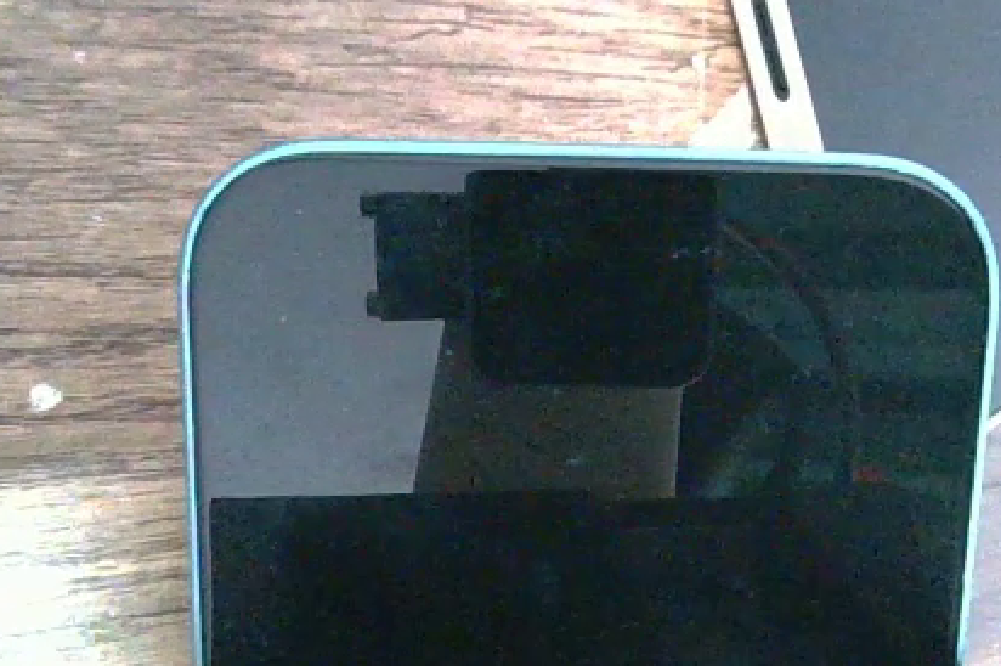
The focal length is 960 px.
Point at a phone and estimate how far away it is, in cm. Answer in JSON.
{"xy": [586, 443], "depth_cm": 8.2}
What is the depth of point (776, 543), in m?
0.085
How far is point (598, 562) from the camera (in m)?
0.084
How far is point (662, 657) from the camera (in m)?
0.085
